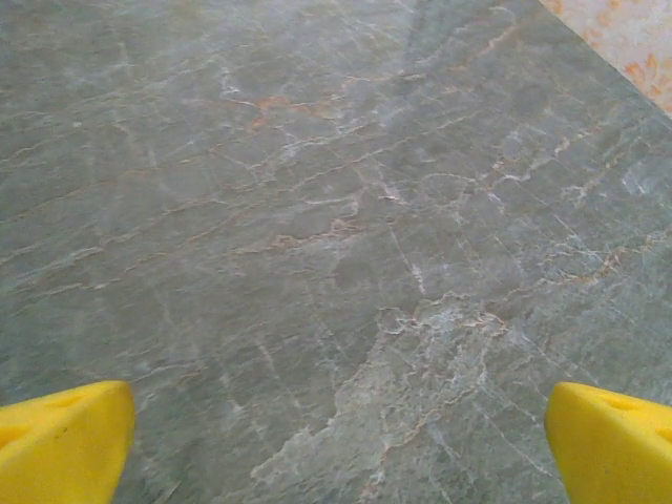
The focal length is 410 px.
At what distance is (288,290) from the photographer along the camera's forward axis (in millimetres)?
148

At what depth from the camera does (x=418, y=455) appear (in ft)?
0.398

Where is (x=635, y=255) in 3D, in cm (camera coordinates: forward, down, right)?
(16.7, 0.3, 12.1)

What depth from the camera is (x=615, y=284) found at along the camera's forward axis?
0.159 meters

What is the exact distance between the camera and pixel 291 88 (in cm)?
21.2

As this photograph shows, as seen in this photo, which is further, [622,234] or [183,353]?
[622,234]

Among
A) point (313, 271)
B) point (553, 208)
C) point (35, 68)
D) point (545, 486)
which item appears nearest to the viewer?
point (545, 486)

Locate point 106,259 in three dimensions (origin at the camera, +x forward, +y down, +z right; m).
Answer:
(0.151, 0.004, -0.086)

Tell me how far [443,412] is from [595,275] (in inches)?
3.37

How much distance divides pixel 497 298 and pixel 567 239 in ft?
0.150

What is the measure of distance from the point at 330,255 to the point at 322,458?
0.070 meters

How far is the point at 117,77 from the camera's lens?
0.686 ft

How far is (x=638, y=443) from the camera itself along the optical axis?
0.067m

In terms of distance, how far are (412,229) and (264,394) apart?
0.085 meters

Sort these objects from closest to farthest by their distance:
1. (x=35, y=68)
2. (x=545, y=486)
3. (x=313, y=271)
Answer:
(x=545, y=486)
(x=313, y=271)
(x=35, y=68)

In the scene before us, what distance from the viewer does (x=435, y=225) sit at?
0.169 m

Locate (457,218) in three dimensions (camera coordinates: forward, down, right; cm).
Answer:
(17.2, -1.2, 4.9)

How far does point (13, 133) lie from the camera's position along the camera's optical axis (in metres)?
0.183

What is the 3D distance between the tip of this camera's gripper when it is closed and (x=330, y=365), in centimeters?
4.1

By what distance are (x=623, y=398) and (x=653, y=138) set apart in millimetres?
186

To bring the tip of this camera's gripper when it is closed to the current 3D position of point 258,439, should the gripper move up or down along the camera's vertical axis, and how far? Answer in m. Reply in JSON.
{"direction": "down", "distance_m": 0.021}

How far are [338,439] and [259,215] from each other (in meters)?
0.089

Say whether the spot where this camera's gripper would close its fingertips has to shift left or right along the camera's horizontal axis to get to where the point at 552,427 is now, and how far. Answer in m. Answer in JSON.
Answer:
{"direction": "right", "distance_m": 0.048}

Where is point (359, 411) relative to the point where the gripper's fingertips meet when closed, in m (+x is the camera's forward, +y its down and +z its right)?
(0.034, 0.015, 0.006)

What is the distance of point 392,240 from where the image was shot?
0.163 metres

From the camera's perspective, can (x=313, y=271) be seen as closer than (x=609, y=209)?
Yes

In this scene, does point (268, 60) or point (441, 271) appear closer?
point (441, 271)
